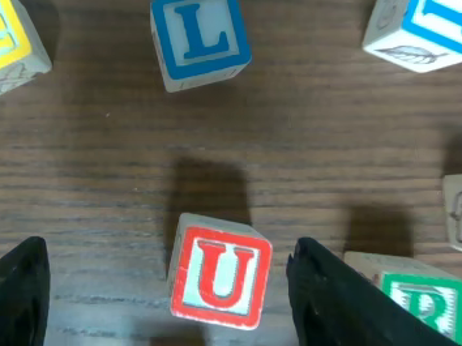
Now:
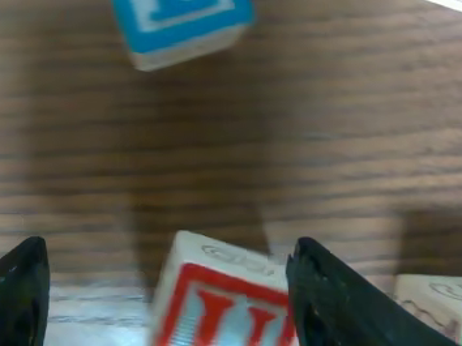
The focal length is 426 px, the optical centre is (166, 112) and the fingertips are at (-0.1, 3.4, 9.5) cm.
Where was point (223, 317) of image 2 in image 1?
[218, 259]
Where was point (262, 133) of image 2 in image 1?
[253, 142]
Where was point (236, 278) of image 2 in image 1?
[226, 234]
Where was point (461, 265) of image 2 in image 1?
[391, 247]
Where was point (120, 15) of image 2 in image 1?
[164, 53]
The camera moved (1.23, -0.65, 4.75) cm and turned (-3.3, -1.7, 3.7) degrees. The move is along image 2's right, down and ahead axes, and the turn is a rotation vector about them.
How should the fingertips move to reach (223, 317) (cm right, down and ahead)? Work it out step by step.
Same point in image 1: (218, 259)
Lens distortion: small
With the camera's turn undone = (218, 259) rotated by (3.3, 1.7, -3.7) degrees = (238, 229)
Shift in y = 229 - 317 = -88 px
Pixels from centre = 229 - 112 = 117 px
Depth = (focal length * move down - pixels from centre * move ahead) / shift = (426 * (-0.65) - 117 * 4.75) / (-88) = (-276.9 - 555.75) / (-88) = -832.65 / (-88) = 9.5 cm
Right of the camera = (x - centre x) * depth / focal length = (223 - 166) * 9.5 / 426 = 1.3 cm
Down from the camera = (y - centre y) * depth / focal length = (317 - 112) * 9.5 / 426 = 4.6 cm
Offset = (right, down, depth) - fingertips = (1.3, 4.6, 9.5) - (-0.1, 3.4, 9.5) = (1.4, 1.2, 0.0) cm
Would closing now pinch that exact spot? maybe
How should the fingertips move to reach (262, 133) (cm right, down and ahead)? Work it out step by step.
Same point in image 1: (253, 142)
Lens distortion: small, but there's too little parallax to triangulate reliably
Depth ~ 12.6 cm
Right of the camera = (x - centre x) * depth / focal length = (262 - 166) * 12.6 / 426 = 2.8 cm
Down from the camera = (y - centre y) * depth / focal length = (133 - 112) * 12.6 / 426 = 0.6 cm
Offset = (right, down, depth) - fingertips = (2.8, 0.6, 12.6) - (-0.1, 3.4, 9.5) = (2.9, -2.8, 3.1) cm
Would closing now pinch that exact spot? no
